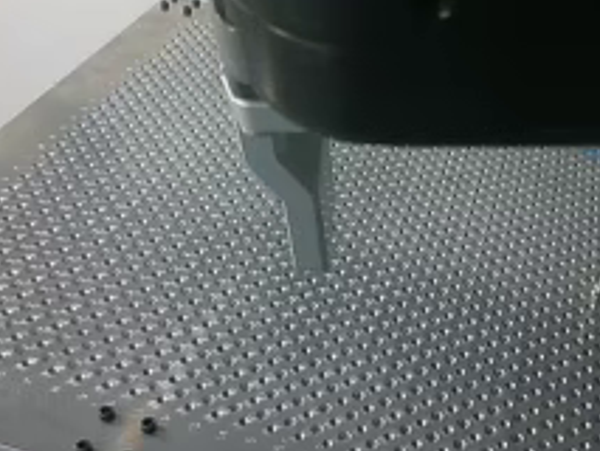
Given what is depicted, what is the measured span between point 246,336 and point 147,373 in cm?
7.9

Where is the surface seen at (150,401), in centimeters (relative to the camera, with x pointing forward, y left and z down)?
(61.4, 10.2, 12.2)

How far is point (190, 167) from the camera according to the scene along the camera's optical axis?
848 mm

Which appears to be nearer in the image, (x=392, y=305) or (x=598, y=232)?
(x=392, y=305)

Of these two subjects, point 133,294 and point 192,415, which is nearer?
point 192,415

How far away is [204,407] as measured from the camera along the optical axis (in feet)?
2.015

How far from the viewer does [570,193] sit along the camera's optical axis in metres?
0.876

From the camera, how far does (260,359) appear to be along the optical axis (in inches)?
25.75

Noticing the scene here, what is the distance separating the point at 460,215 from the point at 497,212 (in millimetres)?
40

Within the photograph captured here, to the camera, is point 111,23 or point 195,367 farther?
point 111,23

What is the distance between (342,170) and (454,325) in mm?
236

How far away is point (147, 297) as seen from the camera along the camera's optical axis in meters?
0.698

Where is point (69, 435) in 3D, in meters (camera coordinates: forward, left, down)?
(0.588, 0.149, 0.137)

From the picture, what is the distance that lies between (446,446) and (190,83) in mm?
545

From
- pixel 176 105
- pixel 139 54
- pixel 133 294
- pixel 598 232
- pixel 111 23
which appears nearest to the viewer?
pixel 133 294

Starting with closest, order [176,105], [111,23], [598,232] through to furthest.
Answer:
1. [598,232]
2. [176,105]
3. [111,23]

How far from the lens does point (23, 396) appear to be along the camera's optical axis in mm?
612

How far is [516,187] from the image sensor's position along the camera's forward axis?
87.3cm

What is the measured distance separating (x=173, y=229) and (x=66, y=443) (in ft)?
0.777

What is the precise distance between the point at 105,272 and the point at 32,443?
0.567 ft

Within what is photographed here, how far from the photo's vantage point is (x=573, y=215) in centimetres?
84.1

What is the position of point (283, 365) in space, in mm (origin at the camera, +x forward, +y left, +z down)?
(651, 12, 105)

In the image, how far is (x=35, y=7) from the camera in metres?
1.802
